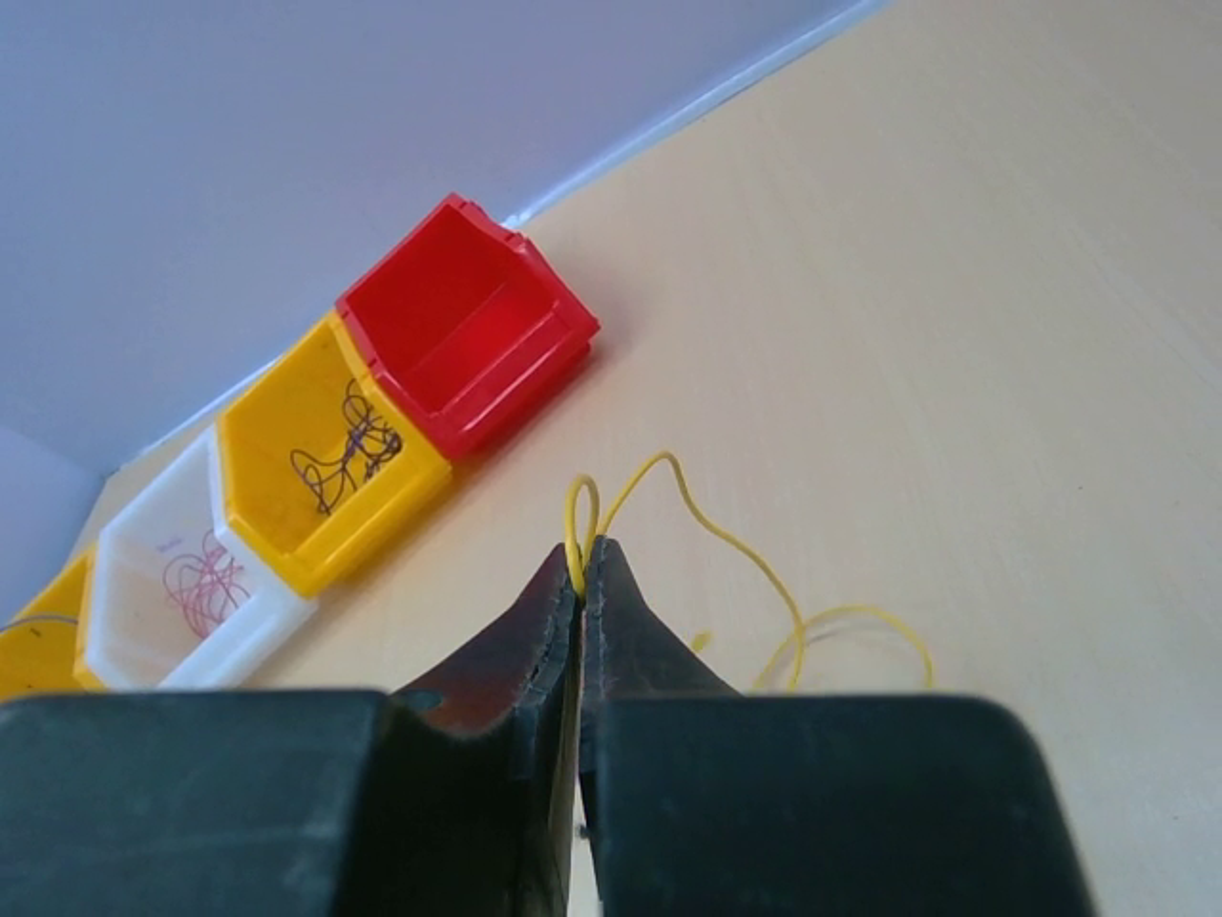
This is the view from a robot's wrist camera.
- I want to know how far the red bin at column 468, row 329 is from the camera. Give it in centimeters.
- 57.5 centimeters
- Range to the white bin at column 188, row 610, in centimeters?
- 54.0 centimeters
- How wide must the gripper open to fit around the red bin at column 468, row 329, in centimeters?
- 12.1 centimeters
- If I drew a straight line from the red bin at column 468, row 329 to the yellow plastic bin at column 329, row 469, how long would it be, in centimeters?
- 14.8 centimeters
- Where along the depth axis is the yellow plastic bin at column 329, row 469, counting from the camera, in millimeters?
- 565 millimeters
